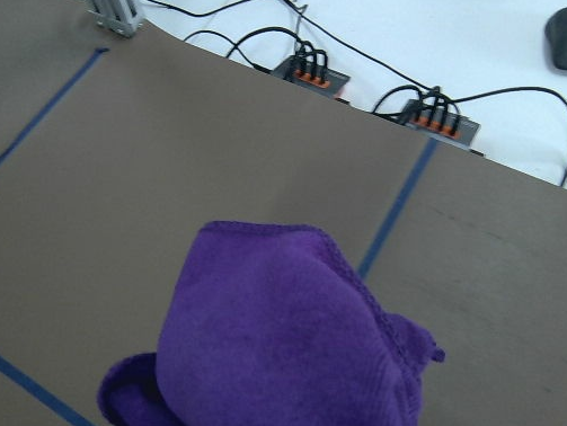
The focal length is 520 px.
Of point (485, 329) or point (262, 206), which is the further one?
point (262, 206)

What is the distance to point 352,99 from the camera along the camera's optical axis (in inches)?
26.81

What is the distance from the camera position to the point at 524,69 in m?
0.701

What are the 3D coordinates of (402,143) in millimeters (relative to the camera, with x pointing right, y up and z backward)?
(122, 71, -540)

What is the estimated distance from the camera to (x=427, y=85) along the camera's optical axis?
0.692m

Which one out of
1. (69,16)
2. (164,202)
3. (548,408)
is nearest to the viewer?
(548,408)

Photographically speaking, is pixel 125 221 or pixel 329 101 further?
pixel 329 101

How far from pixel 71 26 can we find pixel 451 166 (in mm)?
493

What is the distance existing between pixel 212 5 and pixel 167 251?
18.83 inches

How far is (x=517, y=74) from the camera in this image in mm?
697

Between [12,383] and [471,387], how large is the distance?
385 millimetres

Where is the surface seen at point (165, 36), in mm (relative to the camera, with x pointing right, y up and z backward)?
(-145, 217, -632)

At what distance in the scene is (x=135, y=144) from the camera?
557 mm

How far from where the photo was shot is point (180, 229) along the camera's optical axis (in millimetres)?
506

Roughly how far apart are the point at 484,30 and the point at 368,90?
19.8 cm

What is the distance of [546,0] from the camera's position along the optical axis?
76.2cm

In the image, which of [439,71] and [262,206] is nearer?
[262,206]

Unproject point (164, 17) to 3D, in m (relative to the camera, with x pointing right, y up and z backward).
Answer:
(-0.186, 0.305, -0.803)

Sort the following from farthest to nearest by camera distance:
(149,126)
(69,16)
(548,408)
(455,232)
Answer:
(69,16) > (149,126) > (455,232) > (548,408)

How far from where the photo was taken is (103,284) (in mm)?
482

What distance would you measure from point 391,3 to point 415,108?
245 millimetres

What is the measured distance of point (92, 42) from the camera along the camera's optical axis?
63.5cm

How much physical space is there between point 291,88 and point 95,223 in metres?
0.257
